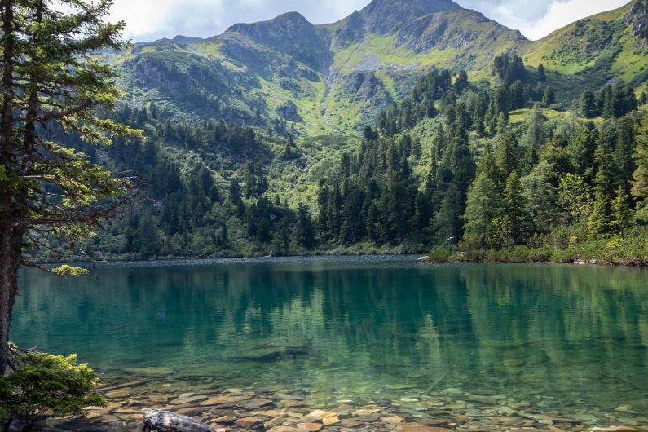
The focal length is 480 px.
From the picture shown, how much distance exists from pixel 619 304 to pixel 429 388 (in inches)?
984

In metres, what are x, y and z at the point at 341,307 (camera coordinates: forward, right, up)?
(41.73, 1.40, -7.99)

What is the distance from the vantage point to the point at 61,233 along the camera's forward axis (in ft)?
50.6

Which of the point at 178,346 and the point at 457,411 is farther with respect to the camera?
the point at 178,346

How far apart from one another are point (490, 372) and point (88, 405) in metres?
14.8

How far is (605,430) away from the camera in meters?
12.8

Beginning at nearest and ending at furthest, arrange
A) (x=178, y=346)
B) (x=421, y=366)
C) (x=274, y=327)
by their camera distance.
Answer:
(x=421, y=366) < (x=178, y=346) < (x=274, y=327)

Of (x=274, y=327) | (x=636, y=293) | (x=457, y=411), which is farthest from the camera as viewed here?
(x=636, y=293)

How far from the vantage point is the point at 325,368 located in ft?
70.2

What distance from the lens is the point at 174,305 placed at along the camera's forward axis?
4876 cm

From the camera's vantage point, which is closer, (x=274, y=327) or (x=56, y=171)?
(x=56, y=171)

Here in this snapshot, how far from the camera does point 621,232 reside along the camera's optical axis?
267ft

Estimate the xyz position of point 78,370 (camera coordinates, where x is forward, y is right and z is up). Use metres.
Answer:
(14.56, -7.67, -4.84)

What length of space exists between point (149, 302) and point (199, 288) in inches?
570

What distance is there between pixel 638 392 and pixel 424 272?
6035 cm

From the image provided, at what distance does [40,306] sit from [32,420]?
142ft

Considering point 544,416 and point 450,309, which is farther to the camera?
point 450,309

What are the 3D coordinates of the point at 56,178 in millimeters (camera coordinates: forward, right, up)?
(14488, -8273, 1130)

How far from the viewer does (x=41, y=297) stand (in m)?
58.8

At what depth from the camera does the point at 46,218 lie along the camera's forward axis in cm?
1475

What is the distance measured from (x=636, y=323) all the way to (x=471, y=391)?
55.8 ft

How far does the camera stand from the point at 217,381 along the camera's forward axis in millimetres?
19636

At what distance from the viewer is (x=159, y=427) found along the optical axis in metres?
12.0
